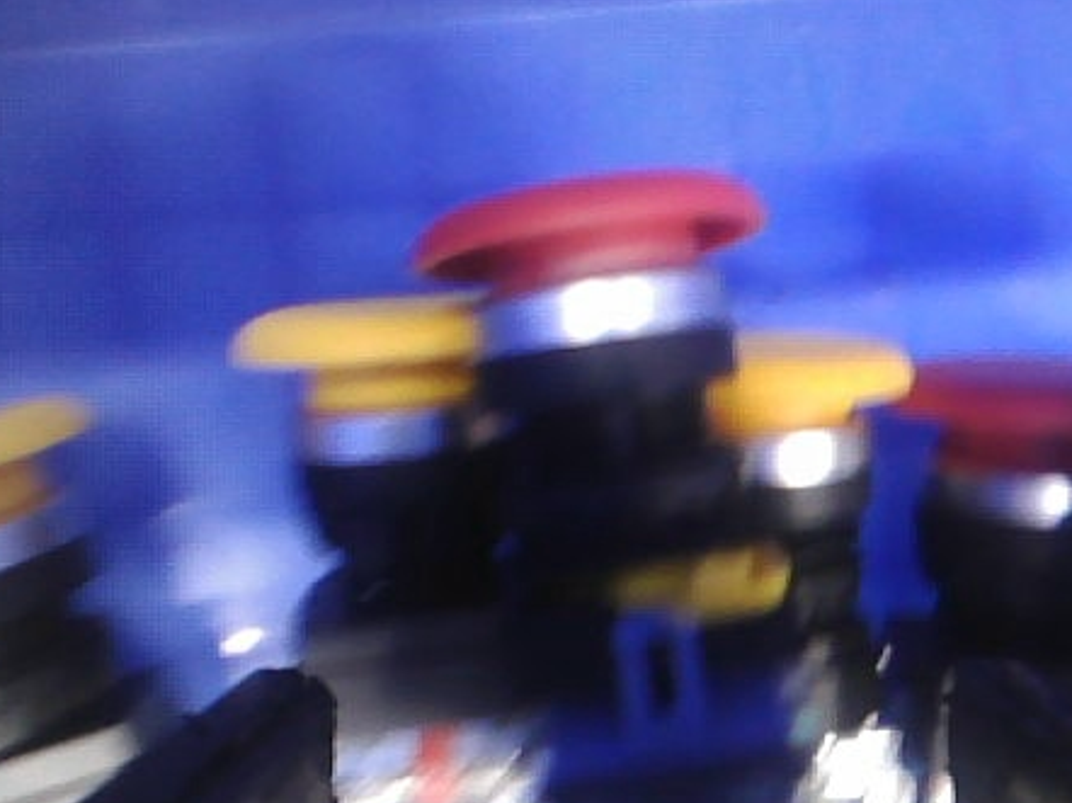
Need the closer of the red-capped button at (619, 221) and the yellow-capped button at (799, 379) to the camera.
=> The red-capped button
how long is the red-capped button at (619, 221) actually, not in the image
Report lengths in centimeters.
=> About 3.6cm
